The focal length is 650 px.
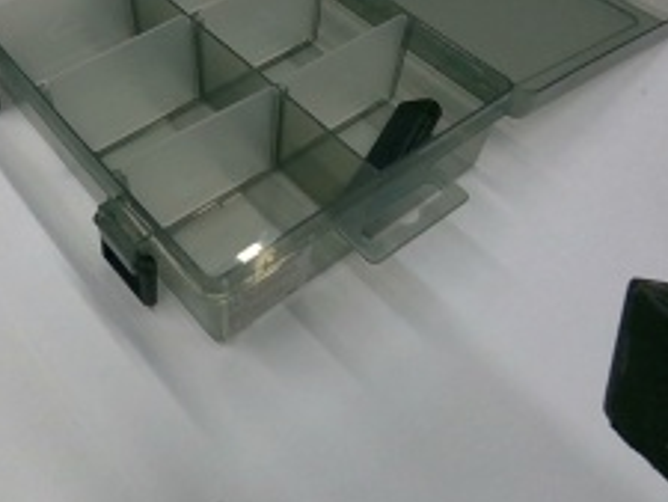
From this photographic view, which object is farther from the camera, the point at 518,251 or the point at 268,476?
the point at 518,251

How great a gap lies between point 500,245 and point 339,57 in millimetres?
88

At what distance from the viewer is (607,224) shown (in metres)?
0.252

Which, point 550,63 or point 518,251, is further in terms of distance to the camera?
point 550,63

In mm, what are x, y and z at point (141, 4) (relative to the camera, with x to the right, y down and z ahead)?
(-80, -102, 258)

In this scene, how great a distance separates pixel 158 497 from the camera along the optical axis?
17.7 centimetres

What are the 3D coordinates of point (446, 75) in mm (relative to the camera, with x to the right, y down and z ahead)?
(40, -65, 248)

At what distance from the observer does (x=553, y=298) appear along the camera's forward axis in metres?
0.231

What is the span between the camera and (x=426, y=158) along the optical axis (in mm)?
209

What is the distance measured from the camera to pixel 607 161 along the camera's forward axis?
0.887 feet

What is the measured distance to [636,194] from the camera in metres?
0.262

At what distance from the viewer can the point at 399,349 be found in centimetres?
21.3

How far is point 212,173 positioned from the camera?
0.222m

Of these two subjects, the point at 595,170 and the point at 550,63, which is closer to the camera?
the point at 595,170

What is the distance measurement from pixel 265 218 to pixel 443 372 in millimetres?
81

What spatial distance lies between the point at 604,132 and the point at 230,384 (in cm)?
18.5

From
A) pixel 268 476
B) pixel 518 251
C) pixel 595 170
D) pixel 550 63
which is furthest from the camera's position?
pixel 550 63

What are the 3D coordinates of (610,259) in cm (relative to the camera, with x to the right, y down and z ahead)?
(9.5, 0.3, 24.3)

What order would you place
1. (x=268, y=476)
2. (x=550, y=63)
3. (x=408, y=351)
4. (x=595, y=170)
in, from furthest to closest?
(x=550, y=63), (x=595, y=170), (x=408, y=351), (x=268, y=476)

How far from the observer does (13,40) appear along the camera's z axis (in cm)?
23.5

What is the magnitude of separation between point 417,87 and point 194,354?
140mm

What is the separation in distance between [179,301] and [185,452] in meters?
0.051

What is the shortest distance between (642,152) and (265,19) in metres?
0.159
